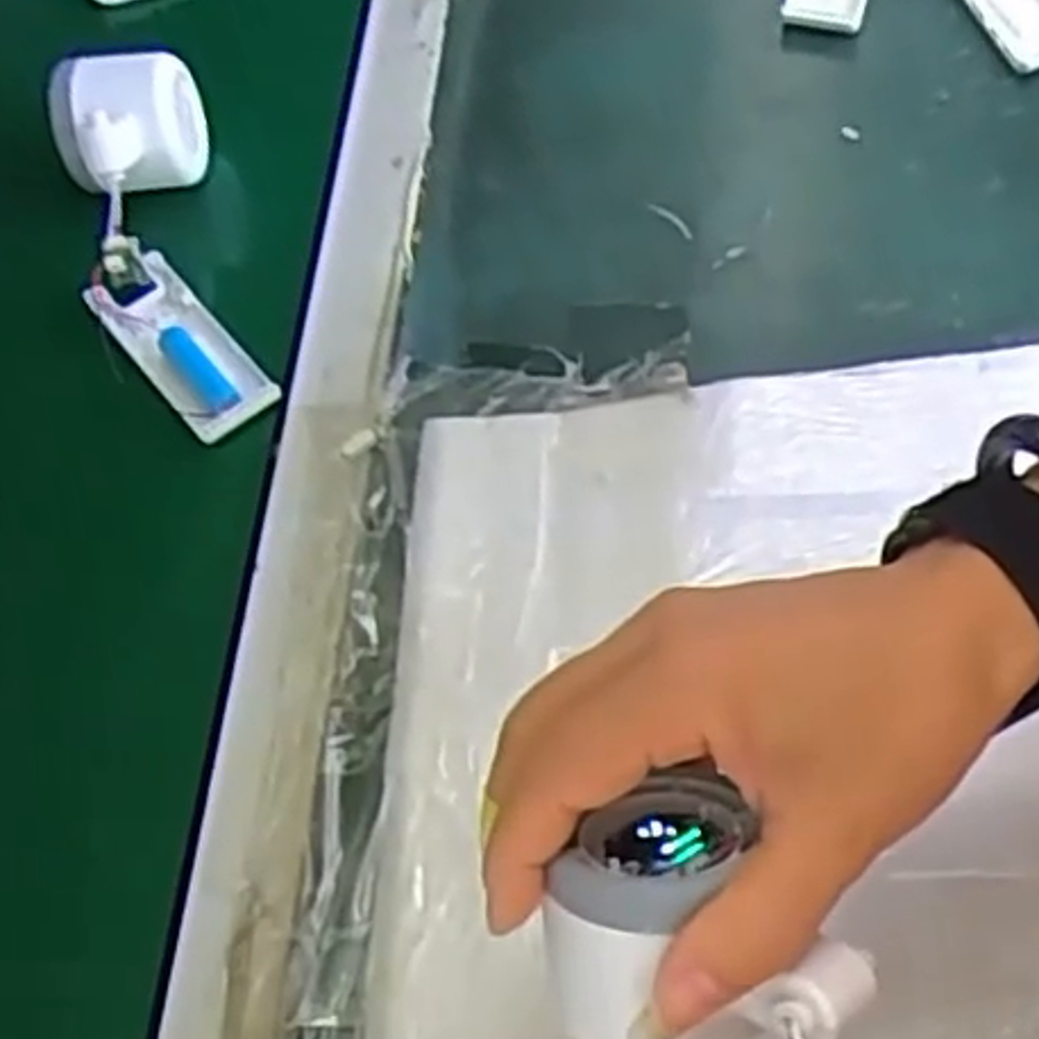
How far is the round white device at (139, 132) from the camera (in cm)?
62.3
